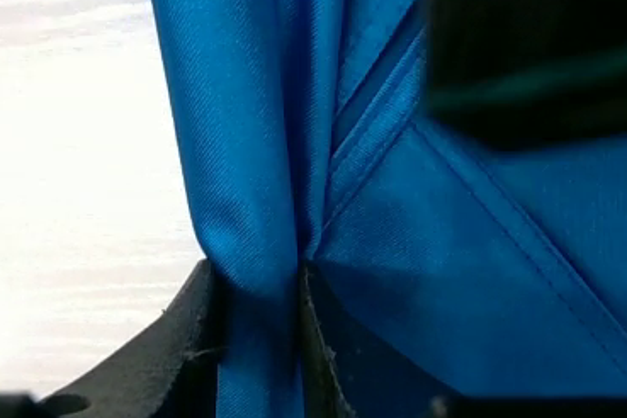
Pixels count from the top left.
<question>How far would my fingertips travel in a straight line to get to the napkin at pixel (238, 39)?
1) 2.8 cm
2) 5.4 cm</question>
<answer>2</answer>
